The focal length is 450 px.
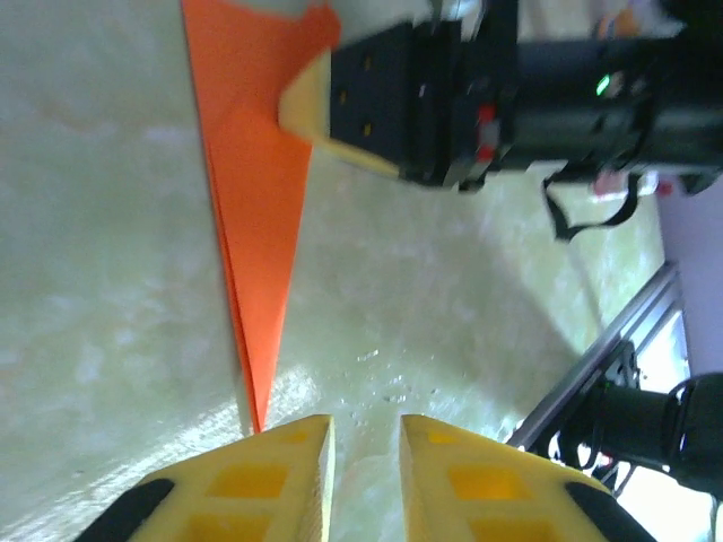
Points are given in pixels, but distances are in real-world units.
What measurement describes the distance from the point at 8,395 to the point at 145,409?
0.04 meters

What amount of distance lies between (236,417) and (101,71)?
0.491 ft

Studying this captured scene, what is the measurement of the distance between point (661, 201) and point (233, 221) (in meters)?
0.62

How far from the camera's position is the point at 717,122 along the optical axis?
0.548 ft

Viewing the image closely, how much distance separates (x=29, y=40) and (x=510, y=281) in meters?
0.31

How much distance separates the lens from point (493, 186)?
0.33 m

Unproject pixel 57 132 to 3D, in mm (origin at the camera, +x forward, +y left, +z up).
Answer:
(156, 108, 49)

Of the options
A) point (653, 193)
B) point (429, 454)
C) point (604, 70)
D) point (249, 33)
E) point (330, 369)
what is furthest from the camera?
point (653, 193)

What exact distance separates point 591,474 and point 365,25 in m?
0.41

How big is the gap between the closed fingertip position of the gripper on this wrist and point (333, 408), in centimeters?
14.4

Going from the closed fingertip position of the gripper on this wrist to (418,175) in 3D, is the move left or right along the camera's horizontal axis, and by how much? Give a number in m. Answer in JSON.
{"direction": "right", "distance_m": 0.025}

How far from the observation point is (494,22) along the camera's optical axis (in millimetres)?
151

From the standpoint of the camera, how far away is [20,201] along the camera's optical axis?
0.15m

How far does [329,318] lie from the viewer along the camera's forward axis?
0.758 ft

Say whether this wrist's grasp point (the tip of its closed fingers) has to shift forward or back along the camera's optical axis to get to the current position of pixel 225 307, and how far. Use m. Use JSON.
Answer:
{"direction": "forward", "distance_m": 0.100}

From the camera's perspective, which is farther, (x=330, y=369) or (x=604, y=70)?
(x=330, y=369)

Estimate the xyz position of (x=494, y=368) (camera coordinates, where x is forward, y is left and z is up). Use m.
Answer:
(0.326, -0.098, -0.072)

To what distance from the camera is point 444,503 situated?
0.195ft

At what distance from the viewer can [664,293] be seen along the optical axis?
577 millimetres

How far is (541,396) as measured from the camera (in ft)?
1.21

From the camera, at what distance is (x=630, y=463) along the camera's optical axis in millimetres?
379

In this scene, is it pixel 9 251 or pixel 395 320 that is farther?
pixel 395 320

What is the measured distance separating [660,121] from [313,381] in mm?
188

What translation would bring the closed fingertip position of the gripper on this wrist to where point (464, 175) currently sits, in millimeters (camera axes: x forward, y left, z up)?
(78, -39, 67)

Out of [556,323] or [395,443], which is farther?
[556,323]

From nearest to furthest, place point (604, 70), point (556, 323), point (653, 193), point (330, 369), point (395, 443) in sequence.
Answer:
point (604, 70), point (330, 369), point (395, 443), point (556, 323), point (653, 193)

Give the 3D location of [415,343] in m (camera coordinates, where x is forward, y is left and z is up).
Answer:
(0.272, -0.033, -0.045)
